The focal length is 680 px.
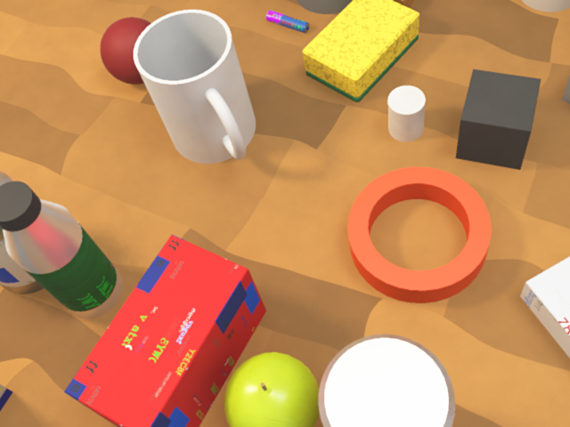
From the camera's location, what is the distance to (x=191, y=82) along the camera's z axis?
50.8cm

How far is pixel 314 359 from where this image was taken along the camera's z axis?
49.5cm

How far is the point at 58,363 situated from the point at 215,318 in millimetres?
160

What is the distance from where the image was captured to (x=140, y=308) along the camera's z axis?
451mm

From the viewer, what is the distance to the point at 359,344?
0.382m

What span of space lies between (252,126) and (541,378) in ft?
1.024

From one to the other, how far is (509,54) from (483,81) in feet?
0.325

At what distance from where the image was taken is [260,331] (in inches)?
20.16

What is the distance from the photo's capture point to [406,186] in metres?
0.533

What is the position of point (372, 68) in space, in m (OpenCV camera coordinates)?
(0.077, -0.128, 0.593)

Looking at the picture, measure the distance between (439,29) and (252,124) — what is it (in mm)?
204

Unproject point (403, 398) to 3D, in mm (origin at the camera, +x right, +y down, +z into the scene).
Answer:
(64, 99, 363)

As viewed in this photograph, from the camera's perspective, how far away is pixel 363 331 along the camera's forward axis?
50.0 cm

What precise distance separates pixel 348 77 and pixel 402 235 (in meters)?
0.149

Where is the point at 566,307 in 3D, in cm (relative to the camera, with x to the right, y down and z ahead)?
(19.3, 6.4, 46.0)

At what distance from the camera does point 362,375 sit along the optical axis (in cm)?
37.3

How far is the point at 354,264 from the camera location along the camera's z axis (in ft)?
1.735
